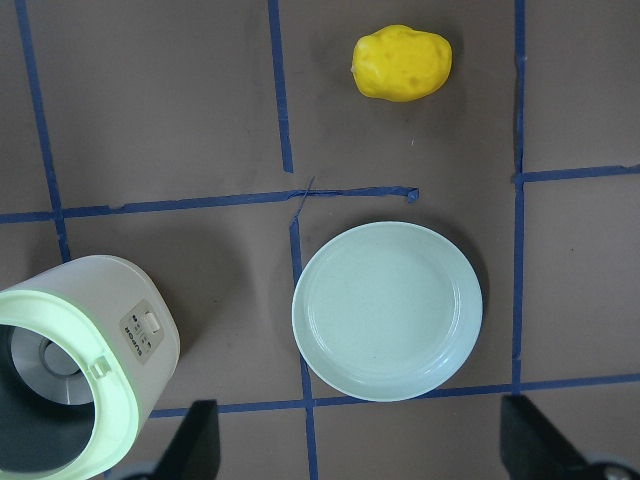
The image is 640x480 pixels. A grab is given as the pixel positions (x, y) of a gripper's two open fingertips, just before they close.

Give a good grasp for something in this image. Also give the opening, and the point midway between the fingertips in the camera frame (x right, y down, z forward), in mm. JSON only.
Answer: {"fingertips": [[395, 113], [403, 17]], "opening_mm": 86, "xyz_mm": [69, -160, 432]}

